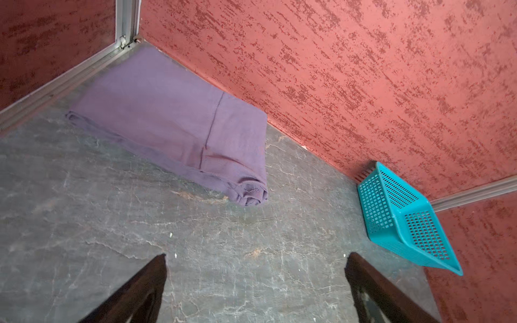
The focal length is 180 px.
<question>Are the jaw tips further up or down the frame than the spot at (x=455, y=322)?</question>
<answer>Up.</answer>
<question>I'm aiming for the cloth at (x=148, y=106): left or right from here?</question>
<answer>Left!</answer>
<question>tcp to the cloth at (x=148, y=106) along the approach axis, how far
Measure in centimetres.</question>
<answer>Roughly 27.3 centimetres.</answer>
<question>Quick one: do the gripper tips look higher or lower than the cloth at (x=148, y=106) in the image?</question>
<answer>Lower.</answer>
